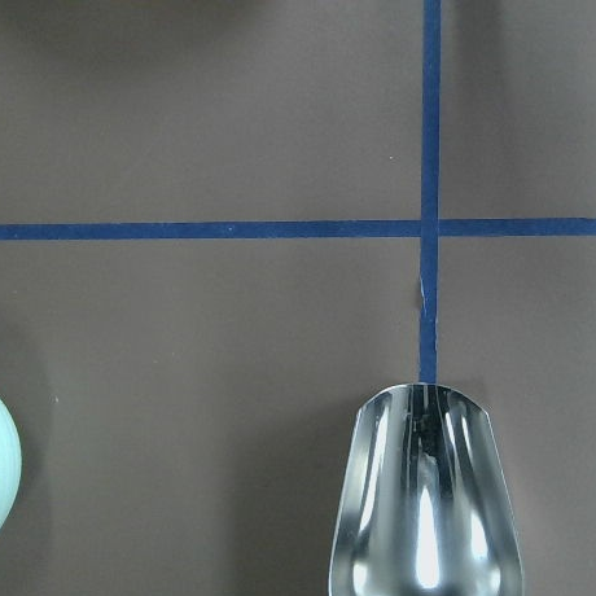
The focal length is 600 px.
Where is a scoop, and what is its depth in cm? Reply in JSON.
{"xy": [426, 551], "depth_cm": 31.4}
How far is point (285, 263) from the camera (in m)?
0.356
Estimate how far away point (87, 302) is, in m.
0.370
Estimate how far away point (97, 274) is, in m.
0.370
